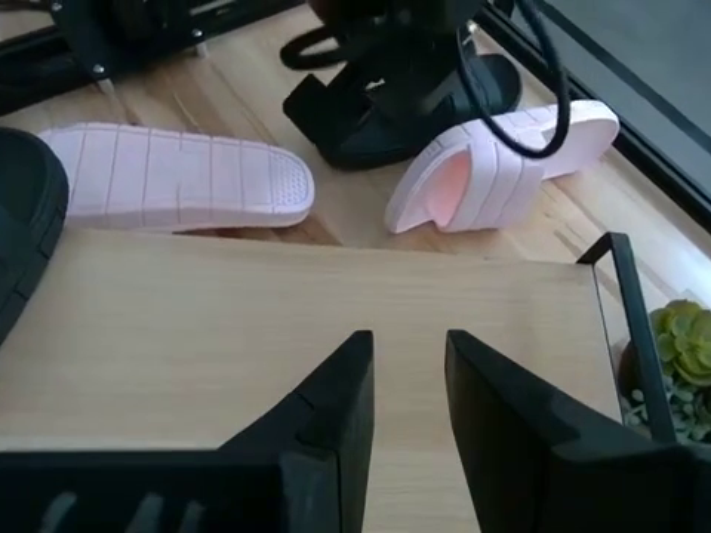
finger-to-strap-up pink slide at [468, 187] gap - 303 mm
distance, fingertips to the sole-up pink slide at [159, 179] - 339 mm
